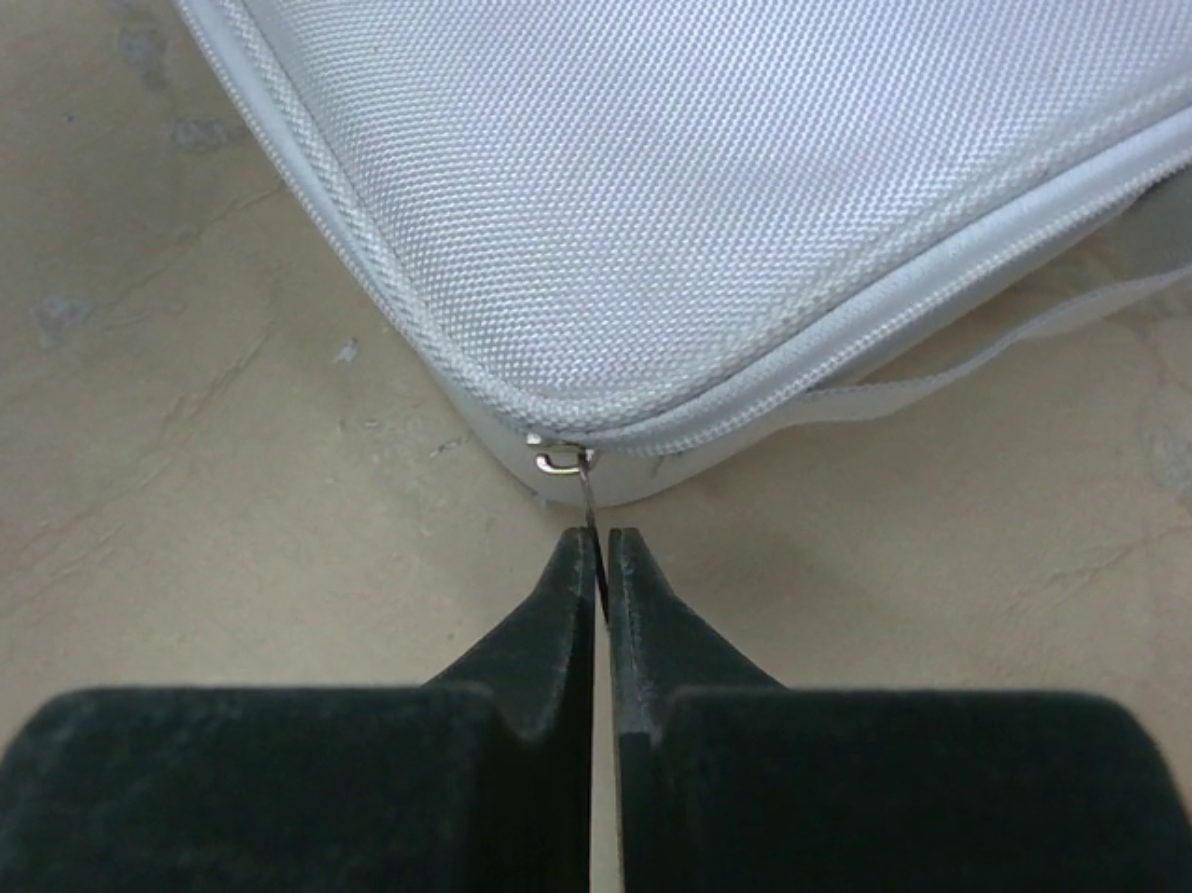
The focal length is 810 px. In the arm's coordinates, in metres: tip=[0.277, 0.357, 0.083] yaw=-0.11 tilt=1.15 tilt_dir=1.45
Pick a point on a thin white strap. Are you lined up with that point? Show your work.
Thin white strap: pixel (1166, 232)
Spot straight below the gripper: (600, 586)
Gap right in the image: about 0.173 m
Gap up in the image: about 0.107 m
Image right, in the arm's axes = (cos(yaw), sin(yaw)) = (cos(-0.11), sin(-0.11)) = (0.994, -0.110)
Image up, in the arm's axes = (-sin(yaw), cos(yaw)) = (0.110, 0.994)
Move = gap right * image right + gap up * image up = 0.173 * (0.994, -0.110) + 0.107 * (0.110, 0.994) = (0.184, 0.087) m
Target = tip + move = (0.277, 0.357) + (0.184, 0.087) = (0.461, 0.444) m
Distance to move = sqrt(0.184^2 + 0.087^2) = 0.204 m
Lined up (within 0.02 m)? 0.204 >= 0.02, so no
